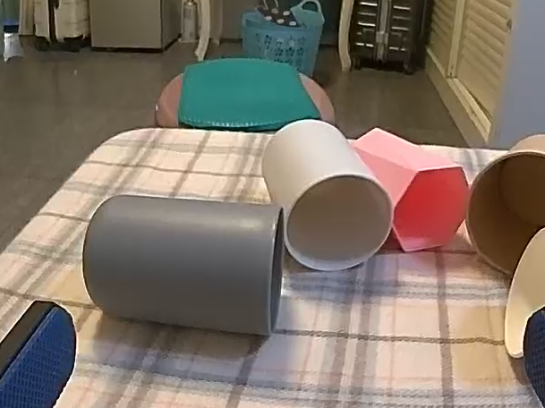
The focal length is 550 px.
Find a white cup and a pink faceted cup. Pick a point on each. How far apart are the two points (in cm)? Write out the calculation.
White cup: at (326, 205), depth ~ 33.7 cm
Pink faceted cup: at (411, 198), depth ~ 35.3 cm
Gap across the image ~ 5.6 cm
Depth gap = 35.3 - 33.7 = 1.6 cm
Distance = sqrt(gap across the image**2 + depth gap**2) = sqrt(5.6**2 + 1.6**2) = 5.8 cm
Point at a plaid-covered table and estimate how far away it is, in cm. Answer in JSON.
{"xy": [319, 398], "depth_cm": 25.1}
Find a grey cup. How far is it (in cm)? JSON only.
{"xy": [183, 276], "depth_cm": 26.1}
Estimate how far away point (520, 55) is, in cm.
139.3
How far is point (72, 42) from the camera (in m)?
2.722
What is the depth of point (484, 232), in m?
0.371
